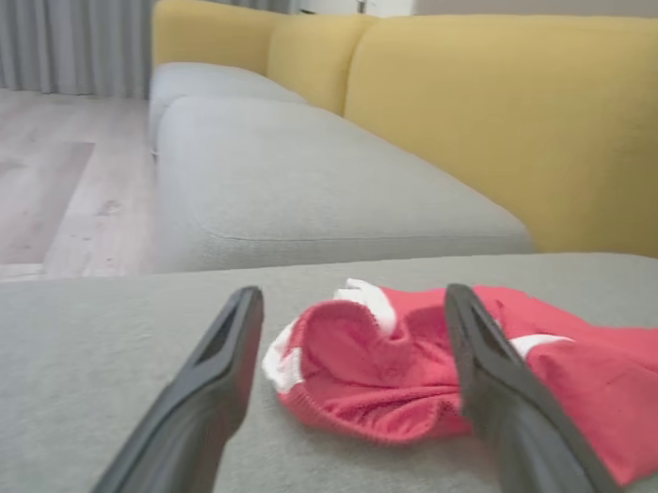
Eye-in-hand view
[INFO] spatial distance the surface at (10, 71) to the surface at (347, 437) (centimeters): 365.3
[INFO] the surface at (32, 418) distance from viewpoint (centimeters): 22.0
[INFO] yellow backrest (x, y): (549, 120)
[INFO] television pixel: No television in view.
